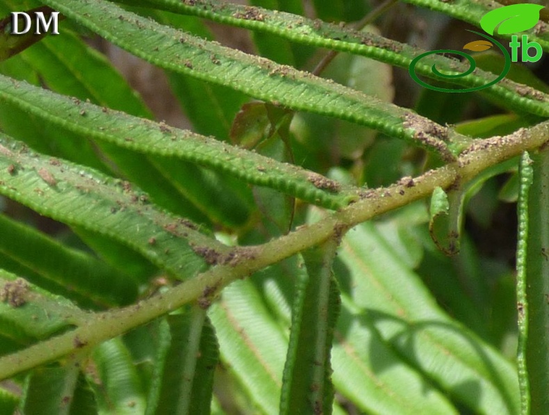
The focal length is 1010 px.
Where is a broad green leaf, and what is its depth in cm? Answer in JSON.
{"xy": [183, 365], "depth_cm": 21.1}
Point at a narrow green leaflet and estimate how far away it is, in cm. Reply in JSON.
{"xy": [522, 281], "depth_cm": 21.1}
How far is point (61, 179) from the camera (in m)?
0.219
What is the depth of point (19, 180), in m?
0.216
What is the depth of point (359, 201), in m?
0.218
